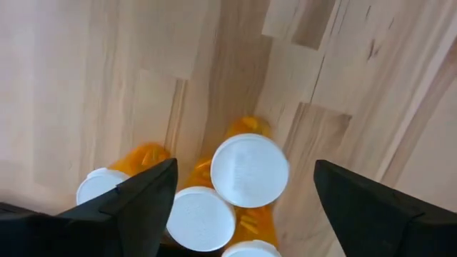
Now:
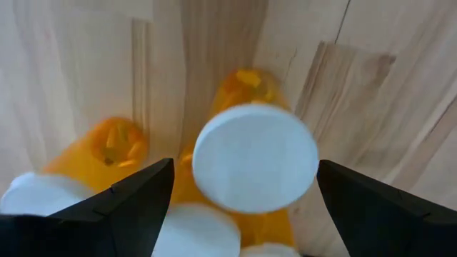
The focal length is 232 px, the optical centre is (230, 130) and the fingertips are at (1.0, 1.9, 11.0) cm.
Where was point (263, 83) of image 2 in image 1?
[260, 126]
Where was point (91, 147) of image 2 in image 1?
[131, 163]
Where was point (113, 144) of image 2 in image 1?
[146, 163]
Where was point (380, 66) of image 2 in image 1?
[342, 122]
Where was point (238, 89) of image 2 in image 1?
[242, 128]
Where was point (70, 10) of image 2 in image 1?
[139, 70]
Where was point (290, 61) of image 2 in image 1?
[280, 114]
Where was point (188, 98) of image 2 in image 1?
[206, 133]
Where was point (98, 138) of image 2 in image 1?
[136, 156]
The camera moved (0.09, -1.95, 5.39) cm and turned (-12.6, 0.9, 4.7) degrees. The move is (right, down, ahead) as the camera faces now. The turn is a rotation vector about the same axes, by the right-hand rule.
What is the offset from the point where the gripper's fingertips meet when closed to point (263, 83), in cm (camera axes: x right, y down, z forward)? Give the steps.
Same point in image 1: (260, 126)
Lens distortion: small
Corrected for the turn = (260, 126) rotated by (12.6, -0.9, -4.7) degrees = (255, 72)
Disparity in y = 72 - 83 = -11 px
Pixels from centre = 72 - 130 = -58 px
Depth = (focal length · move down - pixels from centre · move ahead) / disparity = (232 · (-1.95) - (-58) · 5.39) / (-11) = (-452.4 - (-312.62)) / (-11) = -139.78 / (-11) = 12.7 cm
Right of the camera = (x - centre x) · depth / focal length = (263 - 230) · 12.7 / 232 = 1.8 cm
Down from the camera = (y - centre y) · depth / focal length = (83 - 130) · 12.7 / 232 = -2.6 cm
Offset = (right, down, depth) - fingertips = (1.8, -2.6, 12.7) - (1.0, 1.9, 11.0) = (0.8, -4.5, 1.7) cm
Is that point where the fingertips would close? no
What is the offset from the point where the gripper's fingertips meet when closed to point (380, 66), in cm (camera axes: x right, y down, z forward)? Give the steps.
Same point in image 1: (342, 122)
Lens distortion: small
Corrected for the turn = (342, 122) rotated by (12.6, -0.9, -4.7) degrees = (338, 61)
Disparity in x = 338 - 380 = -42 px
Pixels from centre = 338 - 230 = 108 px
Depth = (focal length · move right - pixels from centre · move ahead) / disparity = (232 · 0.09 - 108 · 5.39) / (-42) = (20.88 - 582.12) / (-42) = -561.24 / (-42) = 13.4 cm
Right of the camera = (x - centre x) · depth / focal length = (380 - 230) · 13.4 / 232 = 8.7 cm
Down from the camera = (y - centre y) · depth / focal length = (66 - 130) · 13.4 / 232 = -3.7 cm
Offset = (right, down, depth) - fingertips = (8.7, -3.7, 13.4) - (1.0, 1.9, 11.0) = (7.7, -5.6, 2.4) cm
Is that point where the fingertips would close? no
